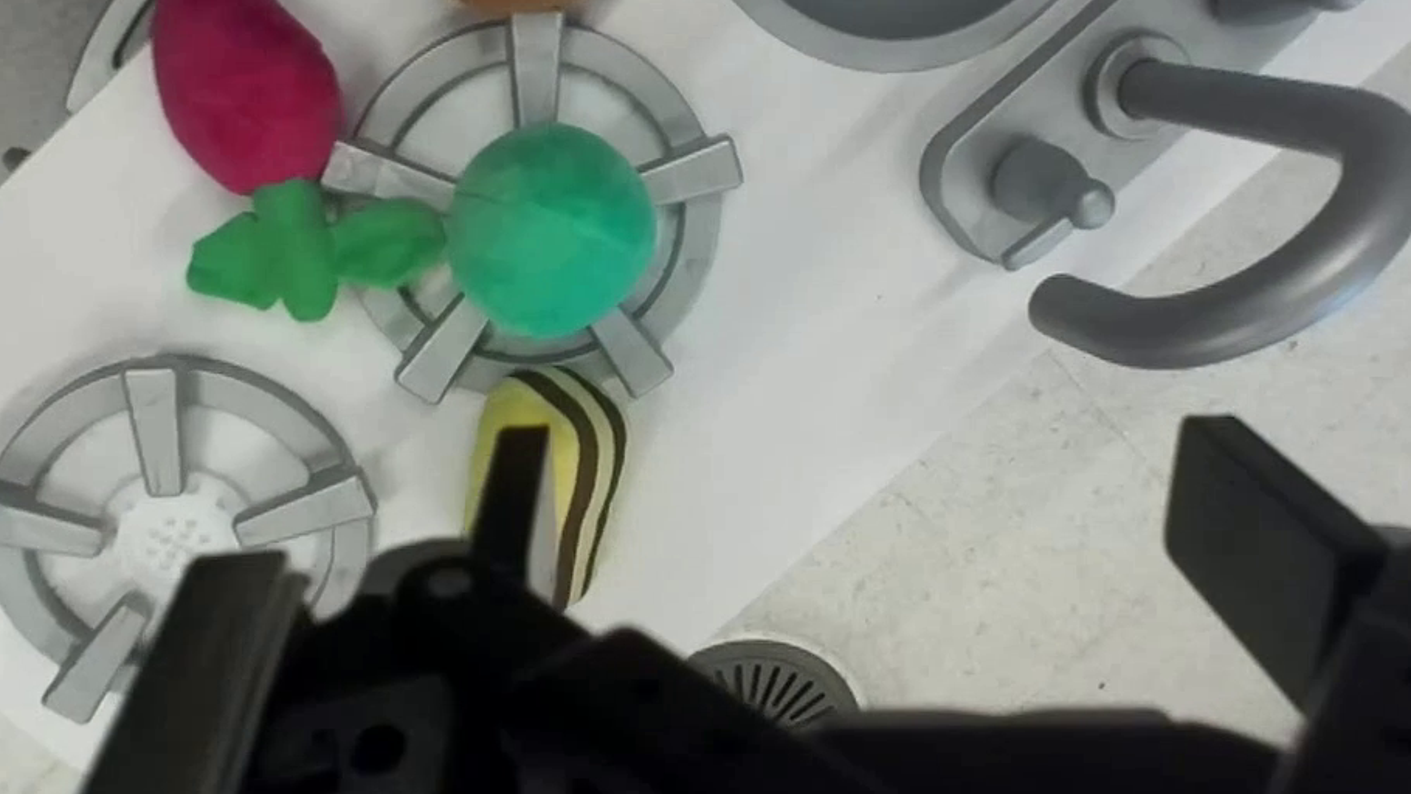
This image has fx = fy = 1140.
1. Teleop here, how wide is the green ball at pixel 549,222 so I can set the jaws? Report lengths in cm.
6.2 cm
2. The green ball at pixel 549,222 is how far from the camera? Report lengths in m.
0.333 m
